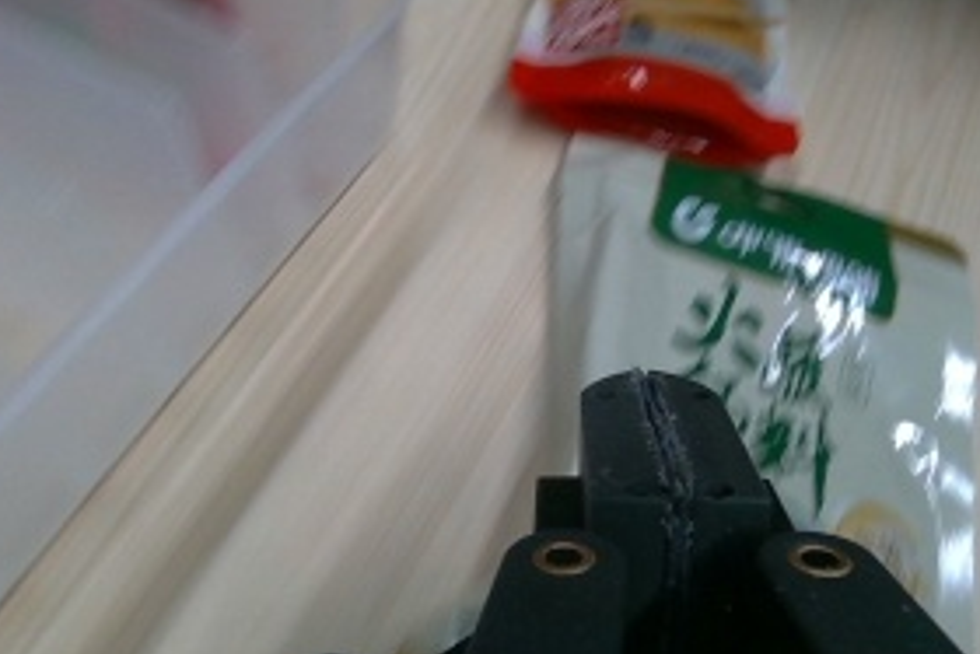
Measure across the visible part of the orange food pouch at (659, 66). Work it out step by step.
Actual span: about 9.1 cm
Edge pixels: (512, 66), (782, 66)
Span in pixels = 782 - 512 = 270 px
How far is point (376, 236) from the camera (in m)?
0.204
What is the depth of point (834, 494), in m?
0.180
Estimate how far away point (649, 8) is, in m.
0.243
